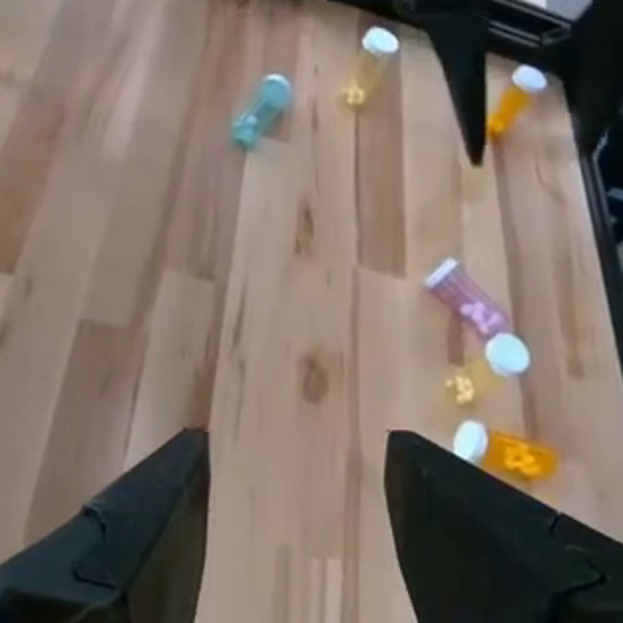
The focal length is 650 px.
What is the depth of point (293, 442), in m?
0.400
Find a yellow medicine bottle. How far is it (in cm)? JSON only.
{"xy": [381, 44], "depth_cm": 50.0}
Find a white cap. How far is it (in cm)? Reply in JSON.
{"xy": [506, 347], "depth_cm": 39.3}
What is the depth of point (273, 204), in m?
0.477
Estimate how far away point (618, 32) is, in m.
0.248
